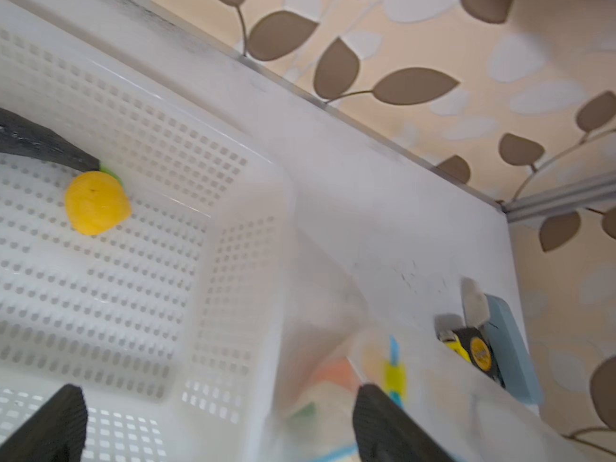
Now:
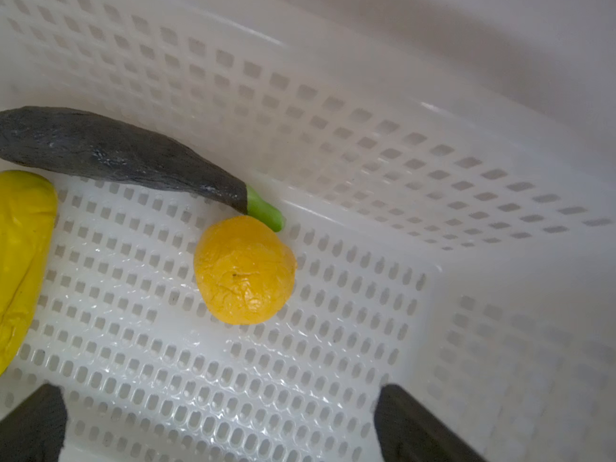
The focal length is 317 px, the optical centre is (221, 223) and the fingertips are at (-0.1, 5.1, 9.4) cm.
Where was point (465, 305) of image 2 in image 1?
[223, 233]
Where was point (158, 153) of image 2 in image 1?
[44, 133]
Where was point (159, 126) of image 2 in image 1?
[42, 122]
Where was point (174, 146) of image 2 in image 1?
[54, 133]
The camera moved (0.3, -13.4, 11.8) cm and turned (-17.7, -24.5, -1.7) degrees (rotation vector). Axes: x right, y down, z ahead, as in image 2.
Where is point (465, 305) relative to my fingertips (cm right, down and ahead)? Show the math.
In image 1: (223, 233)
Lens distortion: small
Corrected for the turn = (223, 233) rotated by (17.7, 24.5, 1.7) degrees = (374, 129)
Parallax in y = 129 - 305 = -176 px
Pixels from centre = 129 - 223 = -94 px
Depth = (focal length * move down - pixels from centre * move ahead) / parallax = (317 * (-13.4) - (-94) * 11.8) / (-176) = (-4247.8 - (-1109.2)) / (-176) = -3138.6 / (-176) = 17.8 cm
Right of the camera ≈ 13.8 cm
Down from the camera ≈ 4.3 cm
Offset = (right, down, depth) - fingertips = (13.8, 4.3, 17.8) - (-0.1, 5.1, 9.4) = (13.9, -0.8, 8.4) cm
Between the fingers? no
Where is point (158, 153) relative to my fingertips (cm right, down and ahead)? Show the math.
In image 1: (44, 133)
Lens distortion: small
Corrected for the turn = (44, 133) rotated by (17.7, 24.5, 1.7) degrees = (188, 30)
Parallax in y = 30 - 153 = -123 px
Pixels from centre = 30 - 223 = -193 px
Depth = (focal length * move down - pixels from centre * move ahead) / parallax = (317 * (-13.4) - (-193) * 11.8) / (-123) = (-4247.8 - (-2277.4)) / (-123) = -1970.4 / (-123) = 16.0 cm
Right of the camera ≈ -3.2 cm
Down from the camera ≈ -3.3 cm
Offset = (right, down, depth) - fingertips = (-3.2, -3.3, 16.0) - (-0.1, 5.1, 9.4) = (-3.1, -8.4, 6.6) cm
Between the fingers? no
